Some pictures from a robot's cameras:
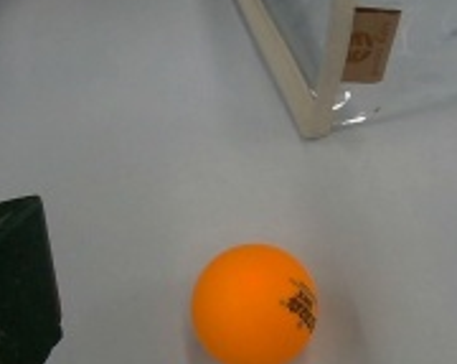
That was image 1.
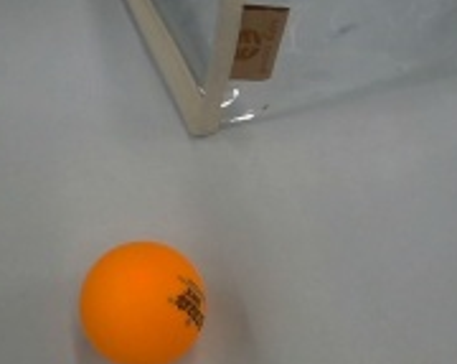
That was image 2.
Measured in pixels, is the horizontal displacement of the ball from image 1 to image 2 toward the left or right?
left
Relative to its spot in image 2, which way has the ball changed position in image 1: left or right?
right
